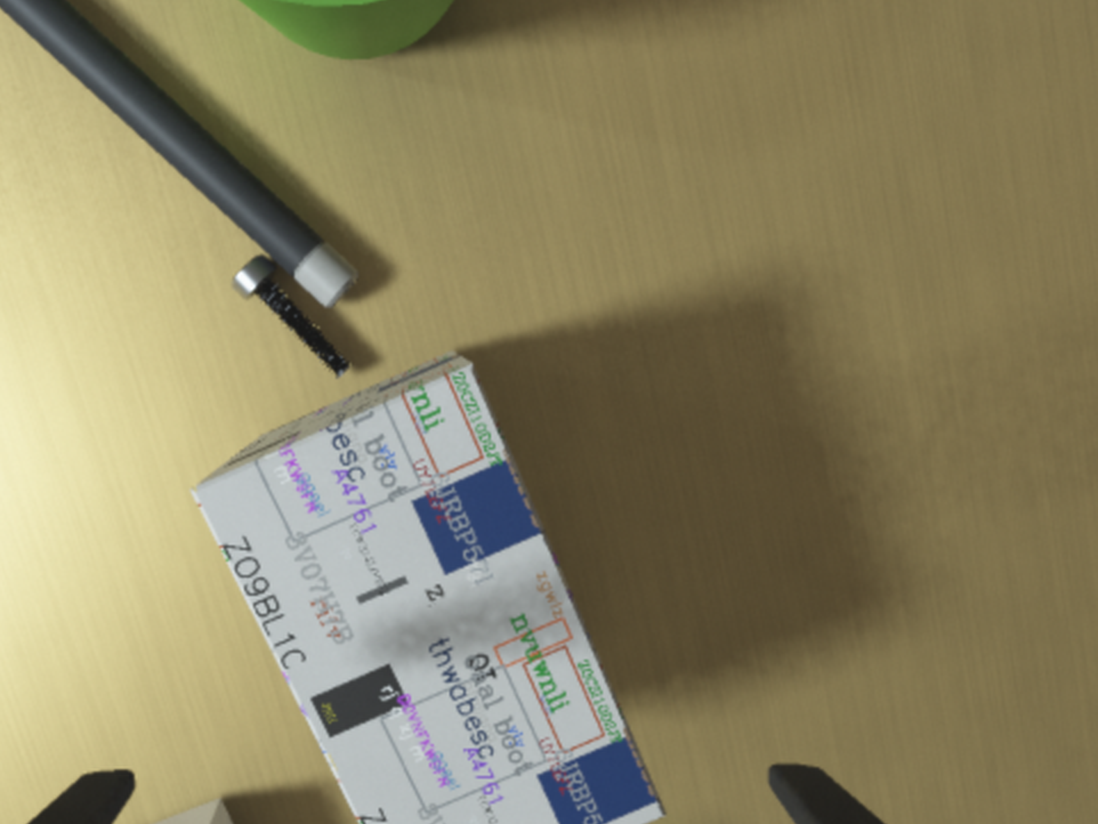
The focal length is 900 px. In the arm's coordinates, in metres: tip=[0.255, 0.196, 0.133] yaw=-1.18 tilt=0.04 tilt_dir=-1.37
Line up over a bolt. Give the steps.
Bolt: at (286, 309)
Going straight down, the gripper lands at: (442, 681)
Offset right in the picture ≈ -0.035 m
Offset up in the picture ≈ 0.068 m
Picture right, in the arm's axes = (cos(yaw), sin(yaw)) = (cos(-1.18), sin(-1.18)) = (0.381, -0.925)
Picture up, in the arm's axes = (-sin(yaw), cos(yaw)) = (0.925, 0.381)
Move = offset right × picture right + offset up × picture up = -0.035 × (0.381, -0.925) + 0.068 × (0.925, 0.381) = (0.050, 0.058) m
New position = tip + move = (0.255, 0.196) + (0.050, 0.058) = (0.305, 0.254) m
Distance to move = √(0.050² + 0.058²) = 0.077 m
Lined up before the move (within 0.02 m)? 0.077 ≥ 0.02, so no
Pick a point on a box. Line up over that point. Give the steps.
Box: at (430, 635)
Going straight down, the gripper lands at: (442, 681)
Offset right in the picture ≈ -0.002 m
Offset up in the picture ≈ 0.008 m
Picture right, in the arm's axes = (cos(yaw), sin(yaw)) = (cos(-1.18), sin(-1.18)) = (0.381, -0.925)
Picture up, in the arm's axes = (-sin(yaw), cos(yaw)) = (0.925, 0.381)
Move = offset right × picture right + offset up × picture up = -0.002 × (0.381, -0.925) + 0.008 × (0.925, 0.381) = (0.007, 0.005) m
New position = tip + move = (0.255, 0.196) + (0.007, 0.005) = (0.262, 0.201) m
Distance to move = √(0.007² + 0.005²) = 0.009 m
Lined up before the move (within 0.02 m)? 0.009 < 0.02, so yes
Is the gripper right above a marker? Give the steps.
Marker: at (158, 119)
Going straight down, the gripper lands at: (442, 681)
Offset right in the picture ≈ -0.062 m
Offset up in the picture ≈ 0.111 m
Picture right, in the arm's axes = (cos(yaw), sin(yaw)) = (cos(-1.18), sin(-1.18)) = (0.381, -0.925)
Picture up, in the arm's axes = (-sin(yaw), cos(yaw)) = (0.925, 0.381)
Move = offset right × picture right + offset up × picture up = -0.062 × (0.381, -0.925) + 0.111 × (0.925, 0.381) = (0.079, 0.100) m
New position = tip + move = (0.255, 0.196) + (0.079, 0.100) = (0.334, 0.296) m
Distance to move = √(0.079² + 0.100²) = 0.127 m
Lined up (within 0.02 m)? 0.127 ≥ 0.02, so no
